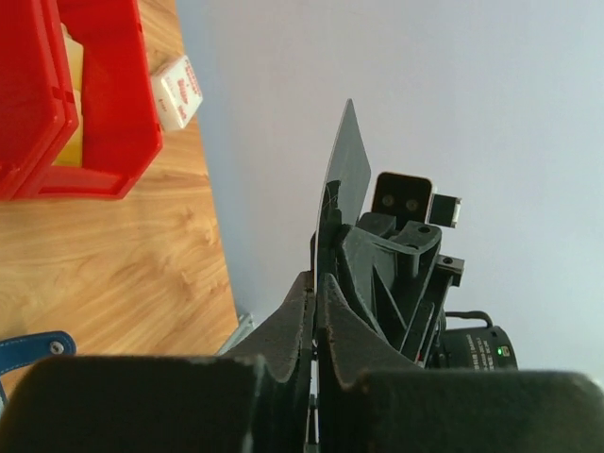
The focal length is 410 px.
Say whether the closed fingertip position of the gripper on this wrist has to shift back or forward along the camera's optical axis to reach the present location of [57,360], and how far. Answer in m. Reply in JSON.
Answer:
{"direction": "back", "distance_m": 0.115}

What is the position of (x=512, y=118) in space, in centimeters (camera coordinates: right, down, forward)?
(34.3, -17.6, 64.7)

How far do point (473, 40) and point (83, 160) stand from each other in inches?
23.36

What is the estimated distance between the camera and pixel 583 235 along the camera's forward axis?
65.5 cm

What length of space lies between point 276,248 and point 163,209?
25.5 cm

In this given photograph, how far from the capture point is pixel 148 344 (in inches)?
17.17

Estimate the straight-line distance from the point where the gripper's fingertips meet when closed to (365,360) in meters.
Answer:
0.076

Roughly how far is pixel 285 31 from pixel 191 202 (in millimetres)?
330

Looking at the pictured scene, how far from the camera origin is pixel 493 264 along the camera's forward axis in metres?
0.681

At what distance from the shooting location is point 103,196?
350 mm

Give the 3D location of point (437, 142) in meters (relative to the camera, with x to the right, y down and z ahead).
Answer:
(0.225, -0.140, 0.668)

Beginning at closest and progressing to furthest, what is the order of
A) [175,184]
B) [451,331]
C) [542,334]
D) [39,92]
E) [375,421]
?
[375,421] < [39,92] < [451,331] < [175,184] < [542,334]

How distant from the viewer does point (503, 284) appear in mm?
683

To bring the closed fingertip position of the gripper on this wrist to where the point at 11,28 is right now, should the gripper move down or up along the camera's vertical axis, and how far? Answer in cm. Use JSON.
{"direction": "up", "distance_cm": 13.5}

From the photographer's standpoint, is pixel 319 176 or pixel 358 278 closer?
pixel 358 278

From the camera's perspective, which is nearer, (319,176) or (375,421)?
(375,421)

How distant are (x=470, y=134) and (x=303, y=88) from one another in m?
0.287

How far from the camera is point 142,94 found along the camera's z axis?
36.1 centimetres

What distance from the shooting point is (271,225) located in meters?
0.723

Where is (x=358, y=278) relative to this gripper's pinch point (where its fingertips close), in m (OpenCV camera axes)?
(0.019, 0.003, 0.019)

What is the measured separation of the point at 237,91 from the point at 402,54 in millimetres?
282

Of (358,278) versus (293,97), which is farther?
(293,97)

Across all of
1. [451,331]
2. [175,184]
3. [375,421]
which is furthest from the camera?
[175,184]

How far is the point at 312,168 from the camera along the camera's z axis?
2.299 ft

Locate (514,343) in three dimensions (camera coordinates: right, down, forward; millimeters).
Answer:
(372, 205, 691)

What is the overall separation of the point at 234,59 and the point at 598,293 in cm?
73.4

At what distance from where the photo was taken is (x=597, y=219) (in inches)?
25.53
